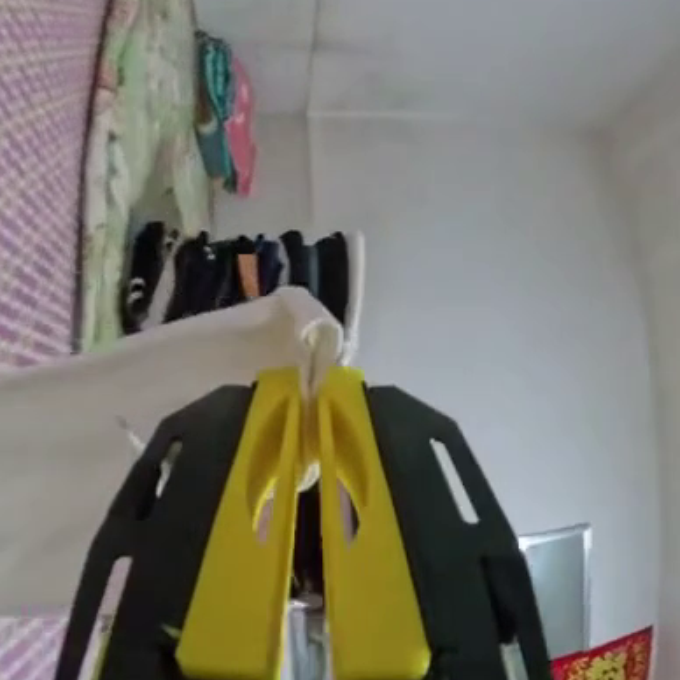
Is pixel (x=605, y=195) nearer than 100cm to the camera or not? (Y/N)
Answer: N
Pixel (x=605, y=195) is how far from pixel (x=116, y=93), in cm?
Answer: approx. 300.8cm
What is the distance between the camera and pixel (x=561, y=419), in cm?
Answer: approx. 269.3cm
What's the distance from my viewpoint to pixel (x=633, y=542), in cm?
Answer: approx. 266.4cm
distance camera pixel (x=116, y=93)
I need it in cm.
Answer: approx. 92.0cm
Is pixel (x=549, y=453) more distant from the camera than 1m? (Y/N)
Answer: Y
